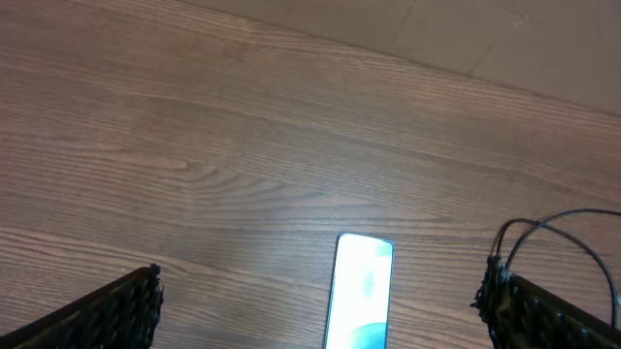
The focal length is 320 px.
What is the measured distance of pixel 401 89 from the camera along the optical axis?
508 millimetres

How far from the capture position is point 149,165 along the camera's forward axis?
41.2 cm

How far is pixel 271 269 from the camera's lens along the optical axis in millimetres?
397

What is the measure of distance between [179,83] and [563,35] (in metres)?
0.544

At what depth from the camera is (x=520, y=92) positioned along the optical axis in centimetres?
54.3

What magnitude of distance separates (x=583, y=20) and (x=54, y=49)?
720mm

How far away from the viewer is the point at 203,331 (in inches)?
14.38

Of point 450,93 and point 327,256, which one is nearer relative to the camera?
point 327,256

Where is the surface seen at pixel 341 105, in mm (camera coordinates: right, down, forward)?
(45, -107, 483)

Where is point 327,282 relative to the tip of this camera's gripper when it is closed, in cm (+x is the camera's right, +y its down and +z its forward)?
(2.1, 10.4, 30.7)

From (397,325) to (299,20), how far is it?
461mm

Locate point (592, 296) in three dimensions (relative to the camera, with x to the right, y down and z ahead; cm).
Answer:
(40.5, 17.5, 45.0)

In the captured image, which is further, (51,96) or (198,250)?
(51,96)

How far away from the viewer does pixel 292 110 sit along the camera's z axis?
468 millimetres

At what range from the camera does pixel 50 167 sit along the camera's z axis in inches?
15.47

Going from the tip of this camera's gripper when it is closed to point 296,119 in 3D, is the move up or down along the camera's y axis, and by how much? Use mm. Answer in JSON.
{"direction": "up", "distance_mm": 115}

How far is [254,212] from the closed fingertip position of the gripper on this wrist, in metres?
0.328

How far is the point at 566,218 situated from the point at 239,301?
49.9 centimetres

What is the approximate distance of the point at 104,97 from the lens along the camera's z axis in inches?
16.95

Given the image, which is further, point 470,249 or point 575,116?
point 575,116

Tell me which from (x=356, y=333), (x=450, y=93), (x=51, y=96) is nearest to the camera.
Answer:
(x=356, y=333)

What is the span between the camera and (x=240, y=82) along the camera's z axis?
0.469m

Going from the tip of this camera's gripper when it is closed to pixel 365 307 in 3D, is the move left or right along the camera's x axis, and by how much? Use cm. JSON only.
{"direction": "right", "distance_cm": 6.8}

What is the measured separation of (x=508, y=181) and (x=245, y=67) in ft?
1.455

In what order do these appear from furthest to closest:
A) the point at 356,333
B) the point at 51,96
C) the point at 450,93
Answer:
the point at 450,93
the point at 51,96
the point at 356,333

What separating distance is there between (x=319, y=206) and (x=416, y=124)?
20.5 centimetres

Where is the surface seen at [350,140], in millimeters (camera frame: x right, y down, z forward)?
(58, -52, 468)
